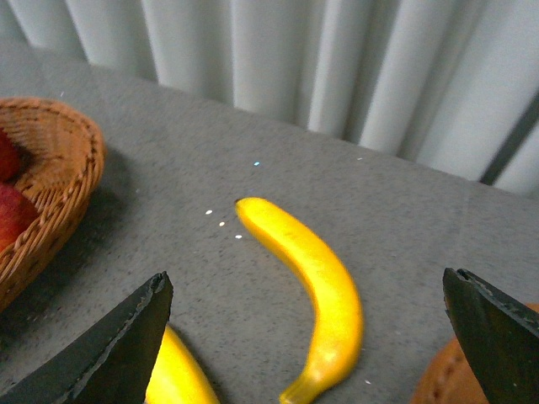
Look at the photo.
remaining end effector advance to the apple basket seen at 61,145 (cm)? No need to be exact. around 30 cm
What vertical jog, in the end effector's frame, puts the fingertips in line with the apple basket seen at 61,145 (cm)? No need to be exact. down 6 cm
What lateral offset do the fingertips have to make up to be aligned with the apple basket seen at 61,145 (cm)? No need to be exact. left 25 cm
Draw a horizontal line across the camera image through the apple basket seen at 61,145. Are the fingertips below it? yes
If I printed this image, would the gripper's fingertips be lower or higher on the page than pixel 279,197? lower
